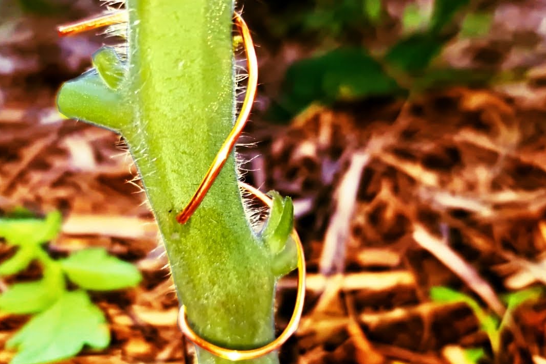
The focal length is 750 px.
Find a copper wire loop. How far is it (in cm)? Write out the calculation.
Location: (208, 184)
Edge pixels: (124, 11), (271, 350)
Span in pixels = √((271 - 124)² + (350 - 11)²) = 369 px
Real span ≈ 6.4 cm
Distance = focal length × real span / span in pixels = 750 × 6.4 / 369 = 13.0 cm
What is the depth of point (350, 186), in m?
0.22
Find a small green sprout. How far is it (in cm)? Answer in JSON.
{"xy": [51, 291], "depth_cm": 17.7}
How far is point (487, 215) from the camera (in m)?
0.21
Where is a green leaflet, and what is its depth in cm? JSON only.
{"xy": [11, 226], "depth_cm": 18.5}
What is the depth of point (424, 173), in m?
0.23
